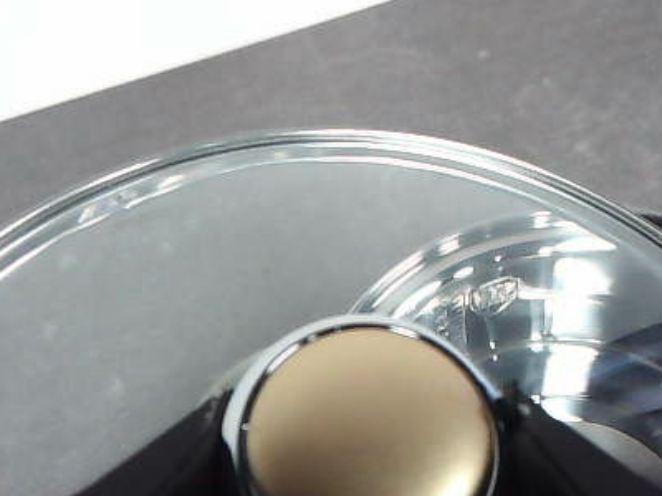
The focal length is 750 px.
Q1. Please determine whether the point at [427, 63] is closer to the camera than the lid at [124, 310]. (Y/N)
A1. N

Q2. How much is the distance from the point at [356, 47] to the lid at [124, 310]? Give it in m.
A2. 0.597 meters

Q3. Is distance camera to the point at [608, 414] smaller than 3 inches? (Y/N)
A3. N

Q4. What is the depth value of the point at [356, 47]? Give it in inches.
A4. 28.8 inches

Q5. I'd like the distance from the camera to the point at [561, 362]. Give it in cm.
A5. 16.9 centimeters

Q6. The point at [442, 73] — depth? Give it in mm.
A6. 680 millimeters

